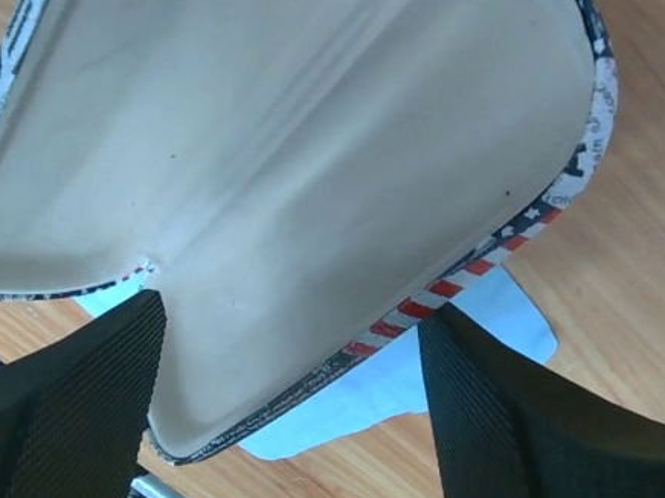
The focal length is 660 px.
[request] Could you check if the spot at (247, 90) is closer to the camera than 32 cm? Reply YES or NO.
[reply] YES
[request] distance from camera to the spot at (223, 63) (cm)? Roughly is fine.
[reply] About 13 cm from the camera.
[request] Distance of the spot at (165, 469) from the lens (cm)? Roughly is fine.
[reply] It's 29 cm away.
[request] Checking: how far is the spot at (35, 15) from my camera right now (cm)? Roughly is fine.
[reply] Close to 10 cm.
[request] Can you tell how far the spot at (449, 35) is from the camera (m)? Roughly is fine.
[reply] Close to 0.12 m.
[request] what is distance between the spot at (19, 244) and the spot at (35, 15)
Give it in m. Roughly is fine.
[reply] I get 0.07 m.
